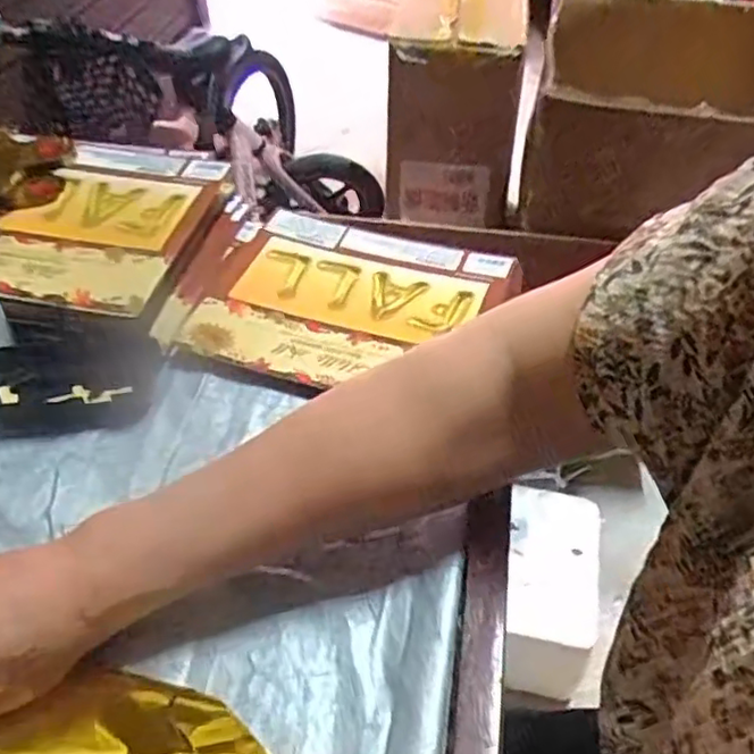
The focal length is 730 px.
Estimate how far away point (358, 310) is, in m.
0.50
